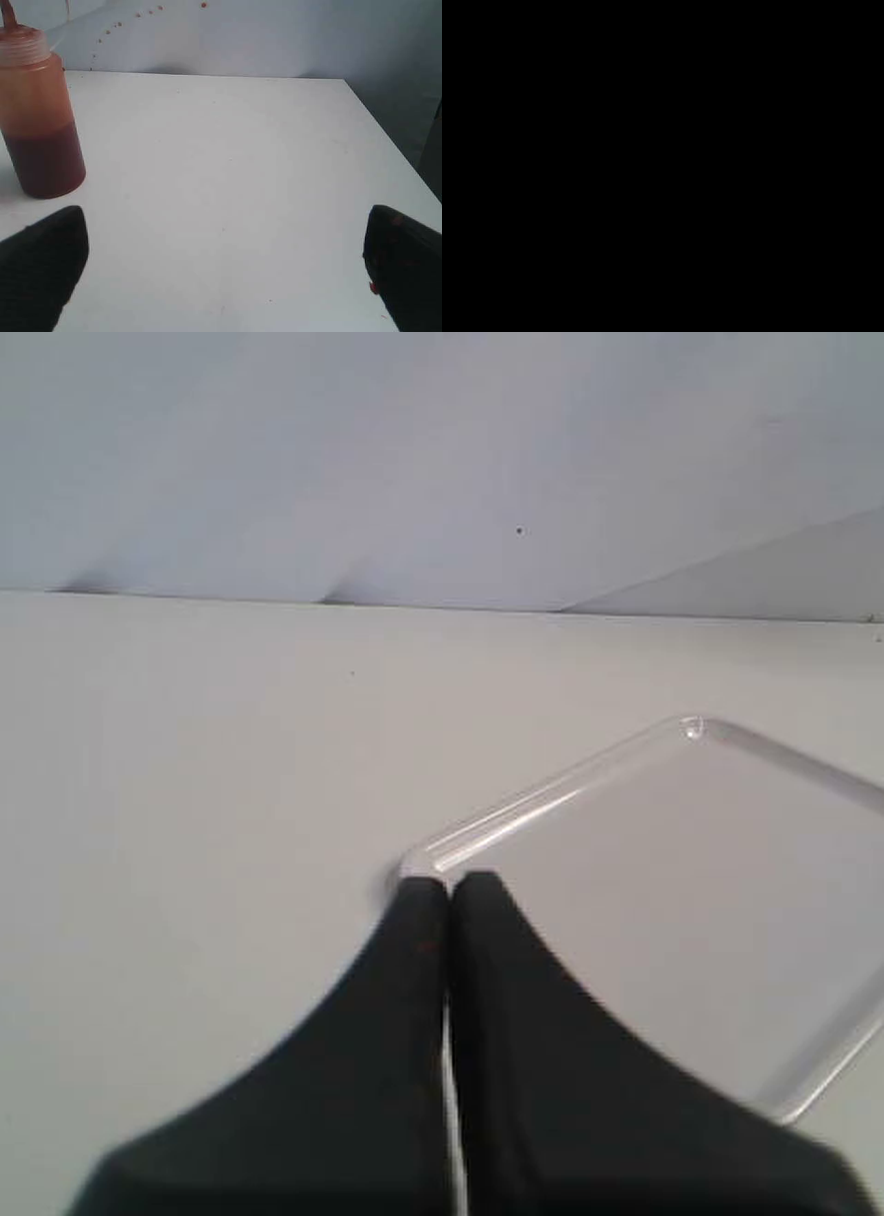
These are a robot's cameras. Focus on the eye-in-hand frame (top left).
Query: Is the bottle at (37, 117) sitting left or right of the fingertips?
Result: Left.
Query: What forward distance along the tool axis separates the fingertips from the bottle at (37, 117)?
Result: 22.0 cm.
